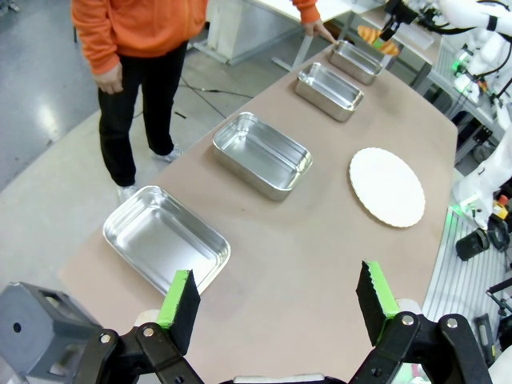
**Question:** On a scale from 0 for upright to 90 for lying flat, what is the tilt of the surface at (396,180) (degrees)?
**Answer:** approx. 88 degrees

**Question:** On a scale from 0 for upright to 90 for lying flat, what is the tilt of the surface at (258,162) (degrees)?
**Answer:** approx. 88 degrees

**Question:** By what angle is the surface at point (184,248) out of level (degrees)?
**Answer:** approx. 7 degrees

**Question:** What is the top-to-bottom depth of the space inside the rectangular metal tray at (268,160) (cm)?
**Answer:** approx. 5 centimetres

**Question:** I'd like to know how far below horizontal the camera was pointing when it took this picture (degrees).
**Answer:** approx. 56 degrees

